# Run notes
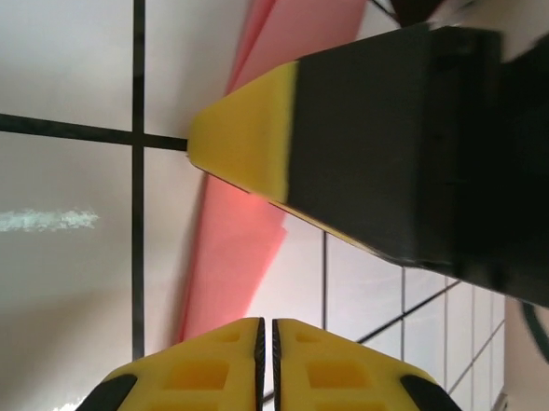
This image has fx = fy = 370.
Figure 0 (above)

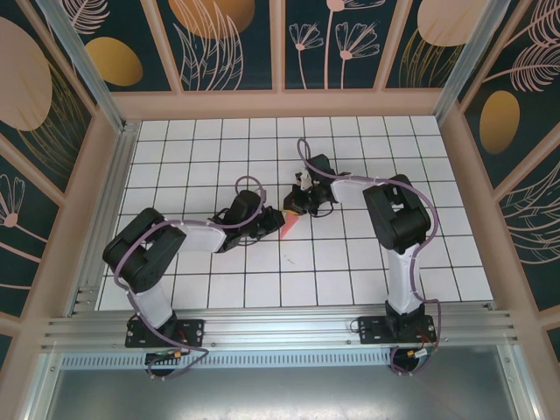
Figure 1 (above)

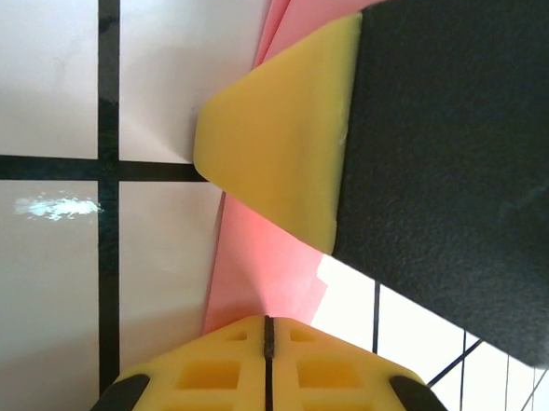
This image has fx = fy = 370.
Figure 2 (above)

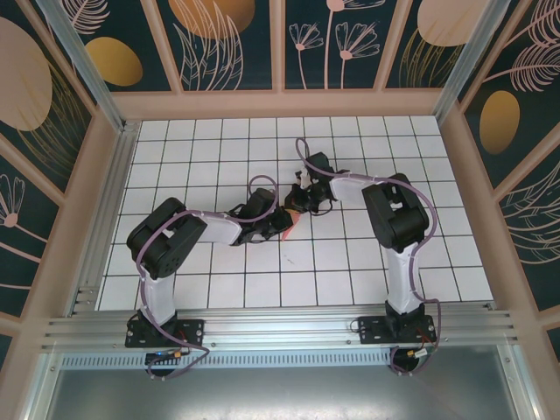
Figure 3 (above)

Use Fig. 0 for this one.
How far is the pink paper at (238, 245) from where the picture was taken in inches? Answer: Depth: 5.4 inches.
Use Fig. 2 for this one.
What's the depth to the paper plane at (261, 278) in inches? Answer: I'd say 3.8 inches.
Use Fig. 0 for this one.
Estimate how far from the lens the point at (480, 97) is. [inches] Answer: It's roughly 3.8 inches from the lens.
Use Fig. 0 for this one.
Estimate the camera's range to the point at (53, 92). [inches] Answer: It's about 3.5 inches away.
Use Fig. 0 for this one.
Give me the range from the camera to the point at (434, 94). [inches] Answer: 3.7 inches, roughly.
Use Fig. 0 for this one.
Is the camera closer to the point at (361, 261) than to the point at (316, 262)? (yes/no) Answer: No.
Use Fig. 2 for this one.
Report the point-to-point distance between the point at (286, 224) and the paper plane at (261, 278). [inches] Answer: About 1.7 inches apart.
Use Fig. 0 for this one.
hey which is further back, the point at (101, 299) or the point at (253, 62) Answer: The point at (253, 62).
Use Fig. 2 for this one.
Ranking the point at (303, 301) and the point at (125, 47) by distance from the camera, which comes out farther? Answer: Looks like the point at (303, 301).
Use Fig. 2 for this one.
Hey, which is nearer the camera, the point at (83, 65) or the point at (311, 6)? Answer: That would be the point at (83, 65).
